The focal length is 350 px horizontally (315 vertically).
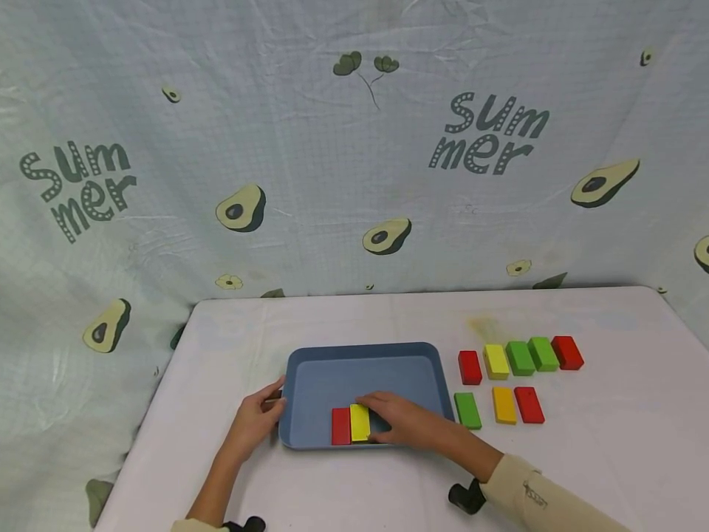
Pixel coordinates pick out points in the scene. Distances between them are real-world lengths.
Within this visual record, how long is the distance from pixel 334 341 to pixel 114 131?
1.679 ft

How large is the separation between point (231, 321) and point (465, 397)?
478 mm

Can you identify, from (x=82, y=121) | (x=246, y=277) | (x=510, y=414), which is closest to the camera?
(x=82, y=121)

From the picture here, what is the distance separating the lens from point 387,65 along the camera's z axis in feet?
1.53

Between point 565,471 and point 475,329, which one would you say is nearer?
point 565,471

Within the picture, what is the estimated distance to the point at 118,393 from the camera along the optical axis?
1.705 ft

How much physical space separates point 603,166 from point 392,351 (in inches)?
19.57

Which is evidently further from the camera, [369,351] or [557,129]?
[369,351]

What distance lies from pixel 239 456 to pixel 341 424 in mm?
162

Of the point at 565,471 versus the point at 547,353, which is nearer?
the point at 565,471

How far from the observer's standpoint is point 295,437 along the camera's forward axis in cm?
55.6

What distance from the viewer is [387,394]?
1.791ft

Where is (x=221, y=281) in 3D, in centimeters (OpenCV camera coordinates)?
(-28.3, 3.7, 74.1)

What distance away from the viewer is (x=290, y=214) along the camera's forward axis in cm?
62.1

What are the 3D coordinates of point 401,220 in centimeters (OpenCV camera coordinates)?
(8.6, -9.3, 65.5)

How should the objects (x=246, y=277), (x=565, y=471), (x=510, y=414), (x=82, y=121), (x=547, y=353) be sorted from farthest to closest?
(x=246, y=277), (x=547, y=353), (x=510, y=414), (x=565, y=471), (x=82, y=121)

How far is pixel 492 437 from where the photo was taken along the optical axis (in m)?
0.55

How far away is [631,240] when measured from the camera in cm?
68.5

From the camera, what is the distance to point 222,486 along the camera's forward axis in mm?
440

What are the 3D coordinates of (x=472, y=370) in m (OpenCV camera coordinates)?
(0.202, 0.199, 0.611)

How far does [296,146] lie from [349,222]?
181 mm

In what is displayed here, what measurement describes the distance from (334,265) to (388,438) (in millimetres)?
366

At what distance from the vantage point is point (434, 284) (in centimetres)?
77.9
